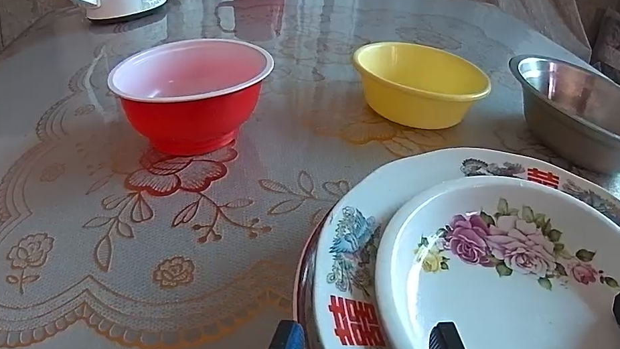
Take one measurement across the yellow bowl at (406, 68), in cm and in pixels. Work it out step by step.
Physical size ~ 9.2 cm
Edge pixels: (358, 73), (479, 99)
Apparent size = sqrt((479 - 358)**2 + (99 - 73)**2) = 124 px
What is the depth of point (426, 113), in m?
0.299
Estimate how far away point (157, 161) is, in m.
0.247
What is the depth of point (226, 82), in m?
0.286
